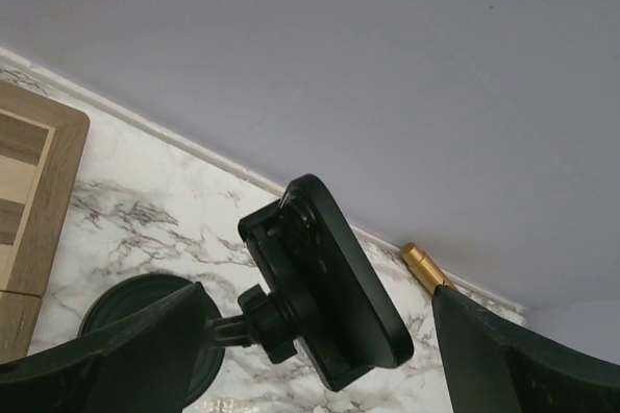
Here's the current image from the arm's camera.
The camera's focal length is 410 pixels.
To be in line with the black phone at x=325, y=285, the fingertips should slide 0.1 inches to the right.
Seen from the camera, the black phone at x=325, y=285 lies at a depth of 5.9 inches.
